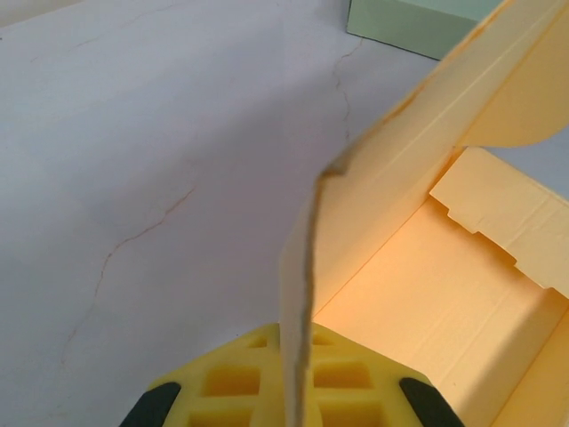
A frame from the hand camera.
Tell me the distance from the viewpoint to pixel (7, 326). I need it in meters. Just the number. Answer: 0.198
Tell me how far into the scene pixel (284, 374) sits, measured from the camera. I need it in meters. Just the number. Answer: 0.065
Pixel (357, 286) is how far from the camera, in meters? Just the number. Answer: 0.208
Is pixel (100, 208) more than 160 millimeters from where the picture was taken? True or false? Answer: True.
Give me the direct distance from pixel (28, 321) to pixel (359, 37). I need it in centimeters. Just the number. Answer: 34.4
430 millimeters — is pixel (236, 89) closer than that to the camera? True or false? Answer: True.
